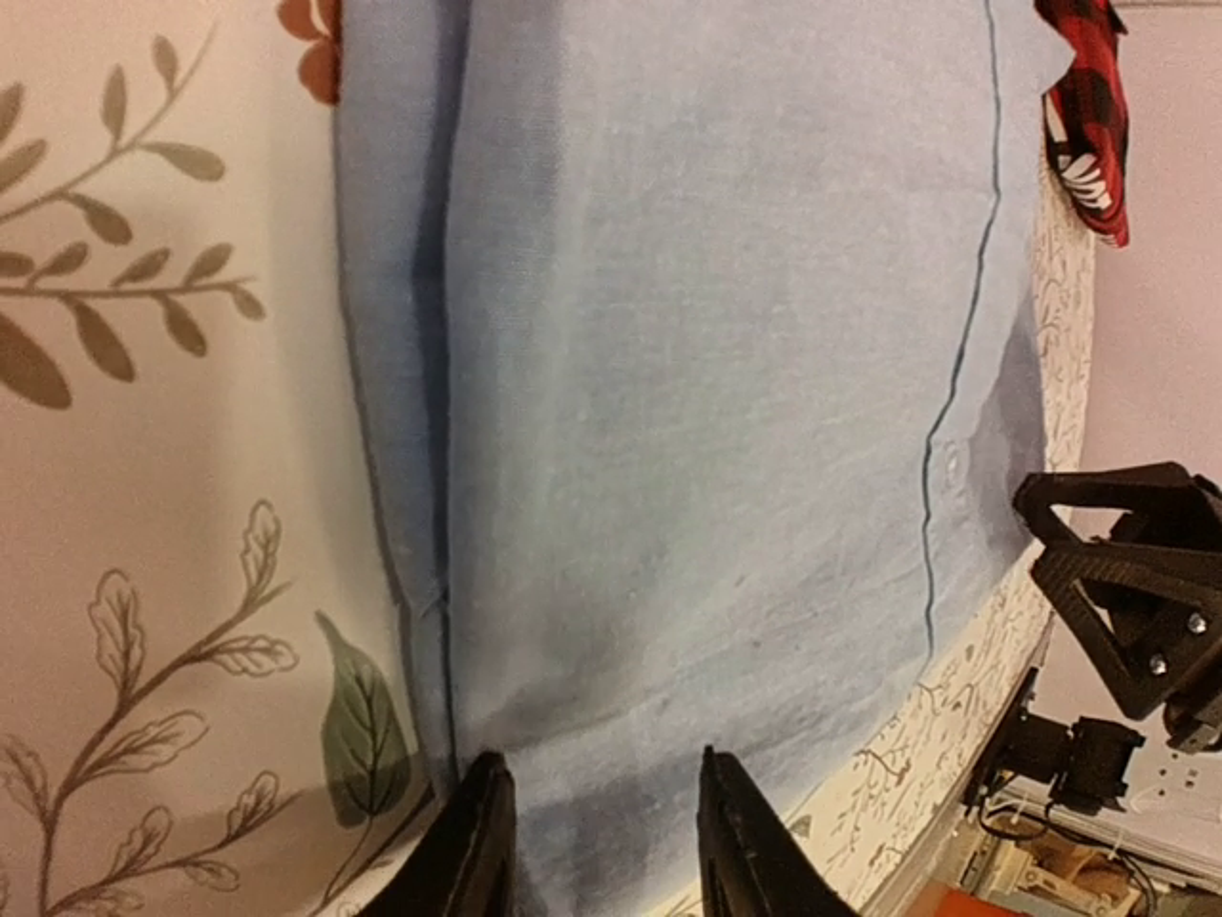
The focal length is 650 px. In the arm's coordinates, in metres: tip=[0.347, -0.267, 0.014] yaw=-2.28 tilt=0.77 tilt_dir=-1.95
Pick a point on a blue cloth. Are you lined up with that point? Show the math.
Blue cloth: at (690, 276)
Spot straight below the gripper: (558, 745)
Error right in the picture: about 0.022 m
Error up in the picture: about 0.076 m
Picture right, in the arm's axes = (cos(yaw), sin(yaw)) = (cos(-2.28), sin(-2.28)) = (-0.651, -0.759)
Picture up, in the arm's axes = (-sin(yaw), cos(yaw)) = (0.759, -0.651)
Move = error right * picture right + error up * picture up = 0.022 * (-0.651, -0.759) + 0.076 * (0.759, -0.651) = (0.043, -0.066) m
Goal = tip + move = (0.347, -0.267) + (0.043, -0.066) = (0.390, -0.333) m
Length of the move = sqrt(0.043^2 + (-0.066)^2) = 0.079 m
Lined up (within 0.02 m)? 0.079 >= 0.02, so no
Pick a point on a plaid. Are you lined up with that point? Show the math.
Plaid: at (1083, 106)
Spot straight below the gripper: (558, 745)
Error right in the picture: about 0.371 m
Error up in the picture: about 0.209 m
Picture right, in the arm's axes = (cos(yaw), sin(yaw)) = (cos(-2.28), sin(-2.28)) = (-0.651, -0.759)
Picture up, in the arm's axes = (-sin(yaw), cos(yaw)) = (0.759, -0.651)
Move = error right * picture right + error up * picture up = 0.371 * (-0.651, -0.759) + 0.209 * (0.759, -0.651) = (-0.083, -0.418) m
Goal = tip + move = (0.347, -0.267) + (-0.083, -0.418) = (0.264, -0.685) m
Length of the move = sqrt((-0.083)^2 + (-0.418)^2) = 0.426 m
Lined up (within 0.02 m)? 0.426 >= 0.02, so no
